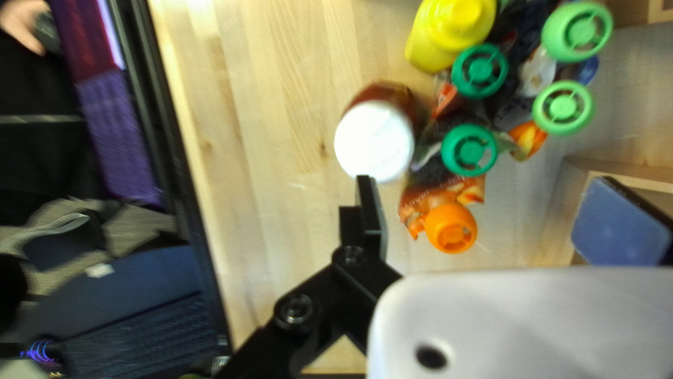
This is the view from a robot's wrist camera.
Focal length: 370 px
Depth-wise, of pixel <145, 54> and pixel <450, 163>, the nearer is pixel <450, 163>.
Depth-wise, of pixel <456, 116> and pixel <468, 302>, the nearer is pixel <468, 302>.
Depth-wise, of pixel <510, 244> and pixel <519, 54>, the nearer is pixel <519, 54>.
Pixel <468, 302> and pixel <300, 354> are two inches apart.
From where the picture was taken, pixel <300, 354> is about four inches away.
